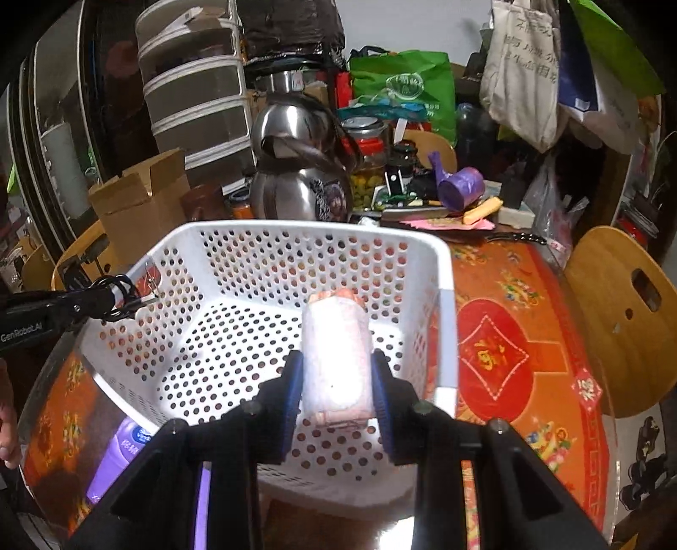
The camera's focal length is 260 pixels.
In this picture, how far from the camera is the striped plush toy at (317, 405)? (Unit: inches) No striped plush toy in view, so I can't say.
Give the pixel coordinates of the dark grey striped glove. I can't spot any dark grey striped glove.
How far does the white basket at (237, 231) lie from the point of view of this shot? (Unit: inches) Approximately 10.6 inches
